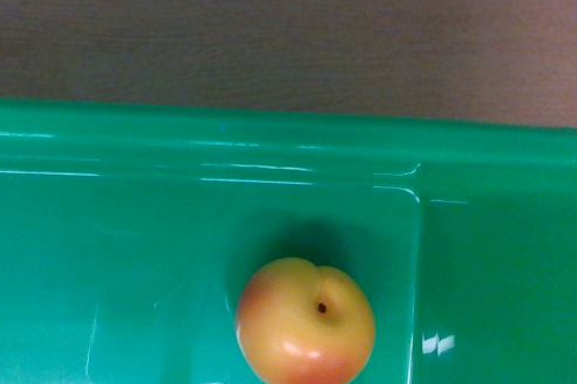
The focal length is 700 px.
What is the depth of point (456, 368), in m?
0.327
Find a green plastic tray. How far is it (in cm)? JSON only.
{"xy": [12, 265], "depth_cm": 33.7}
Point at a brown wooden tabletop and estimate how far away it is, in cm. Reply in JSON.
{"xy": [185, 10], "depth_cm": 33.6}
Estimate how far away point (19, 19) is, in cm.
33.0
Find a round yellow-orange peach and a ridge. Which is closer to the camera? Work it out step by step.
Round yellow-orange peach: at (305, 325), depth: about 29.7 cm
Ridge: at (413, 300), depth: about 35.6 cm
Comparison: 29.7 < 35.6
Answer: round yellow-orange peach
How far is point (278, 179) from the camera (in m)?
0.345
